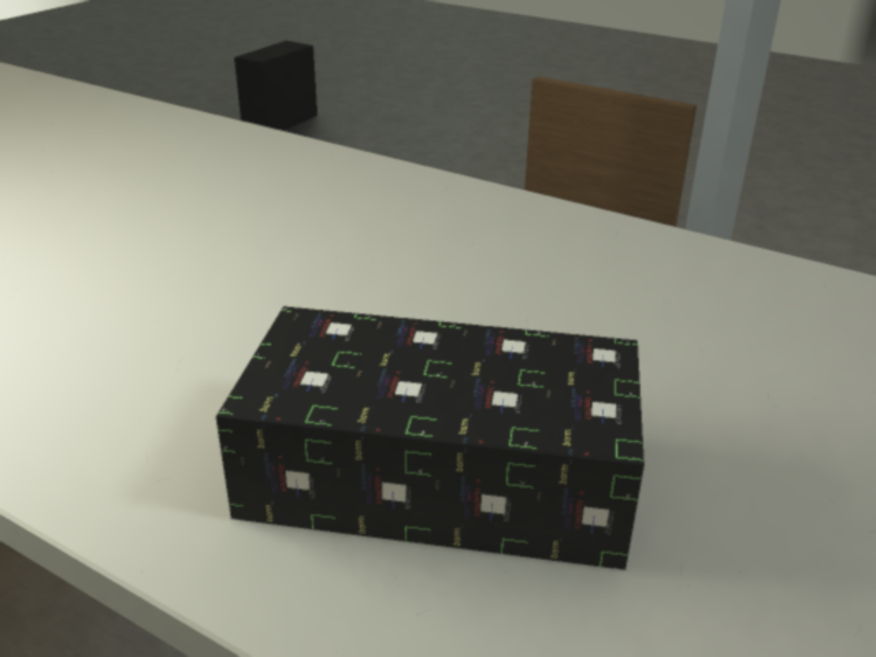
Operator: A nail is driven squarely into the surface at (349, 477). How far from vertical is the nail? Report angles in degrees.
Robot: 90
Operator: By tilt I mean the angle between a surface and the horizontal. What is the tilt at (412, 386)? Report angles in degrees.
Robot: 0
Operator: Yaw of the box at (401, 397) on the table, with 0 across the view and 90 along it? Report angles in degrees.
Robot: 9
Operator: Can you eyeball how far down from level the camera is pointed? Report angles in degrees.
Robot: 32
